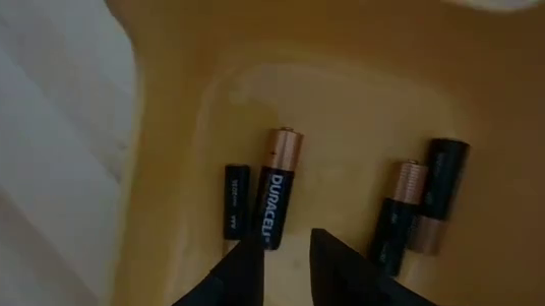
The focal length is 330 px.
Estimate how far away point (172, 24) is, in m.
0.132
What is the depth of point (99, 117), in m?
0.138
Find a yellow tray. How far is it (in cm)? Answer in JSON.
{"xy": [383, 74], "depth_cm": 13.8}
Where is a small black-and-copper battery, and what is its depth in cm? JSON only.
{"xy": [398, 218], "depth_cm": 13.8}
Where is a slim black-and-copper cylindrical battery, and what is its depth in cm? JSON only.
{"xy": [284, 138], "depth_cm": 13.4}
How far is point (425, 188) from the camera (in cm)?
13.8
